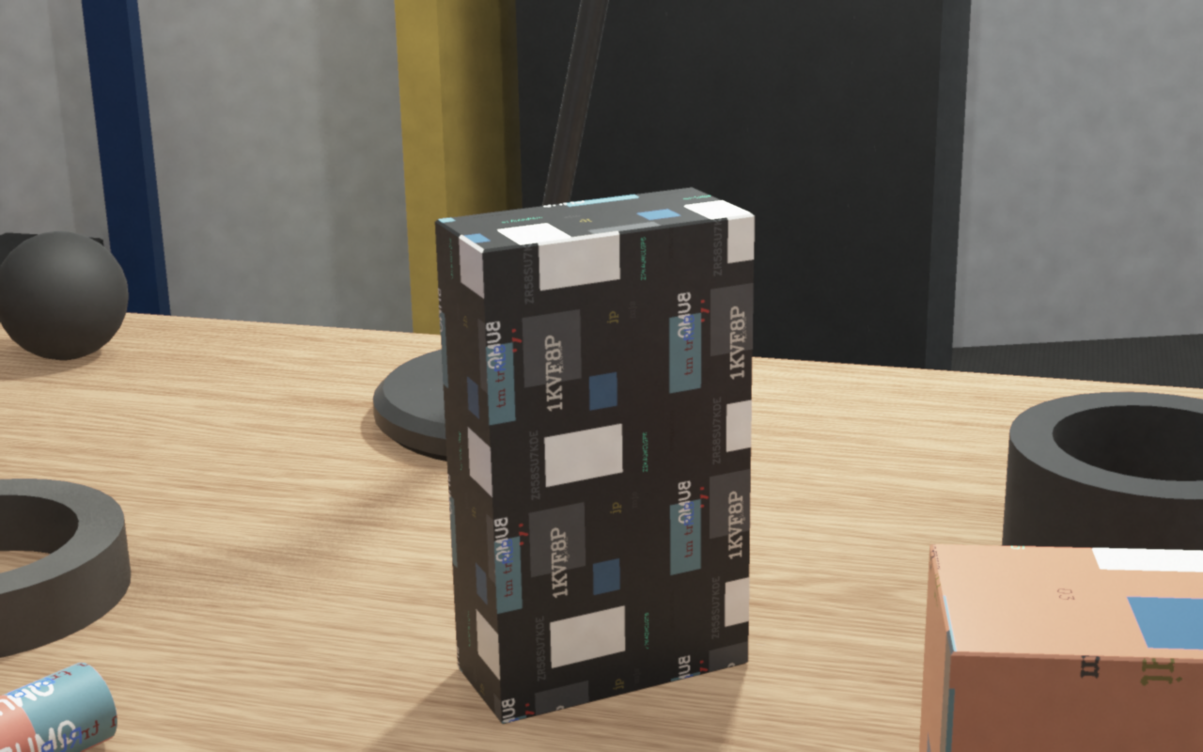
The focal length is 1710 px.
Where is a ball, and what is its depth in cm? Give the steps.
Pixel: (62, 295)
Opposite edges: (64, 231), (64, 359)
Size in pixels = 359 − 231 = 128 px
True size ≈ 6.5 cm
Depth = focal length × true size ÷ size in pixels = 1710 × 6.5 ÷ 128 = 86.8 cm
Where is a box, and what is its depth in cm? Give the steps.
Pixel: (598, 444)
Opposite edges: (593, 200), (618, 695)
Size in pixels = √((618 − 593)² + (695 − 200)²) = 496 px
True size ≈ 16.1 cm
Depth = focal length × true size ÷ size in pixels = 1710 × 16.1 ÷ 496 = 55.5 cm
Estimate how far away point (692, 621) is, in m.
0.565
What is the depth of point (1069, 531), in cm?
61.0
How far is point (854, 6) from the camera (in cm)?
207.8
